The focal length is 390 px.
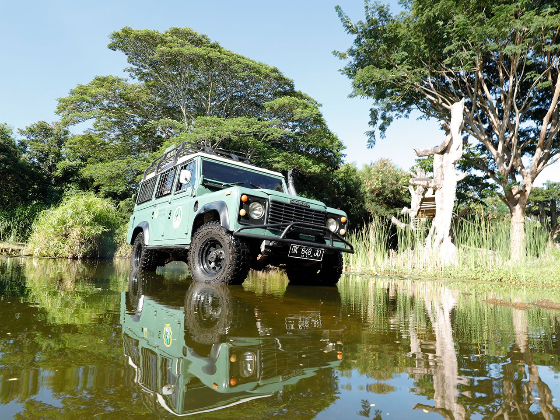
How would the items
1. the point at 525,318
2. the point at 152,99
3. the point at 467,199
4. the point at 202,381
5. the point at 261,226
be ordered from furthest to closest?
1. the point at 152,99
2. the point at 467,199
3. the point at 261,226
4. the point at 525,318
5. the point at 202,381

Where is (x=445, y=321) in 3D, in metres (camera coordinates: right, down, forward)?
(1.35, 0.91, 3.23)

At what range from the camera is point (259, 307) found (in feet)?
11.7

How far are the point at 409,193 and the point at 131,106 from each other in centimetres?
1749

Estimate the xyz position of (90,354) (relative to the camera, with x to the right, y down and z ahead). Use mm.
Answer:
(-909, 695, 1891)

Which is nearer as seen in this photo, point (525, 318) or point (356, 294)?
point (525, 318)

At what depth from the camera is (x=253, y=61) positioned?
23.3 metres

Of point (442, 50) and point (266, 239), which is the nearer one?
point (266, 239)

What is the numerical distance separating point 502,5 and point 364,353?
13664 mm

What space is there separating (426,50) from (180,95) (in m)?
15.4

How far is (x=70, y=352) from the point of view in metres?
1.92

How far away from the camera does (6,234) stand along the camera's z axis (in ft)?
56.7

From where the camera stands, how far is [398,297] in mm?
4891

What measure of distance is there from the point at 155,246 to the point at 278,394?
20.6 ft

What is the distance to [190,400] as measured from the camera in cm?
138

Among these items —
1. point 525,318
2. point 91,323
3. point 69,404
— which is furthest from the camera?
point 525,318

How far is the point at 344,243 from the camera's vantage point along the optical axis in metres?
6.02

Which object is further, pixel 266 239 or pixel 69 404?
pixel 266 239

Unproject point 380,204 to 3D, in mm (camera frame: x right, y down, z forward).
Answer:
(5516, -298, 21625)

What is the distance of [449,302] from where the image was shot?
4483 mm

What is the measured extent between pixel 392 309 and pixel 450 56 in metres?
13.8

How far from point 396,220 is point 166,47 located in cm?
1567

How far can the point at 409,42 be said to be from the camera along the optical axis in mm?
14472
